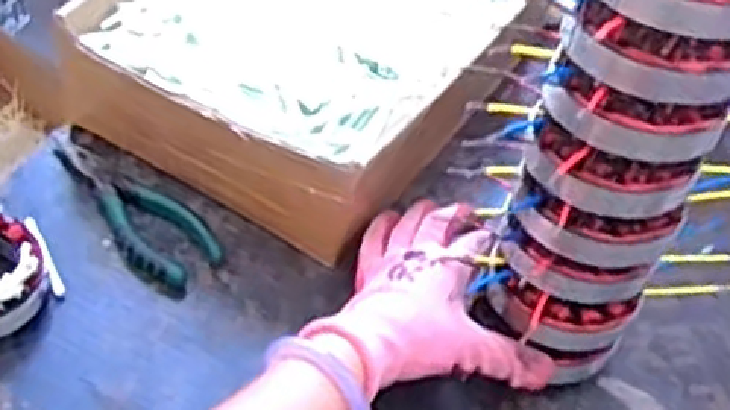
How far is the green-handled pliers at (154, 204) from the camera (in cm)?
67.1
